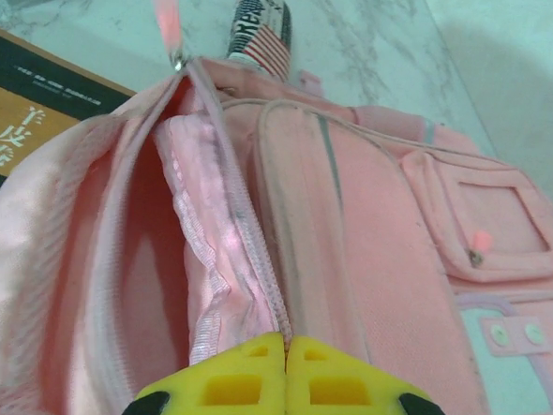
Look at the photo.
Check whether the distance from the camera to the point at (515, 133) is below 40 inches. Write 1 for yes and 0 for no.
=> 1
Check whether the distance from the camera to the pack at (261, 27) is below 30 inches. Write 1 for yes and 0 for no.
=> 1
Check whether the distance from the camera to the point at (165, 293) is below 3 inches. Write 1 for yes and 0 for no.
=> 0
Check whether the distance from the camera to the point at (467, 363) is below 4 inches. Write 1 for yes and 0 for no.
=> 0
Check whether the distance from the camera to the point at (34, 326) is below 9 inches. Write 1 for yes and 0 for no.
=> 1
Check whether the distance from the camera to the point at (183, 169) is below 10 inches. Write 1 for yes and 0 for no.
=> 1
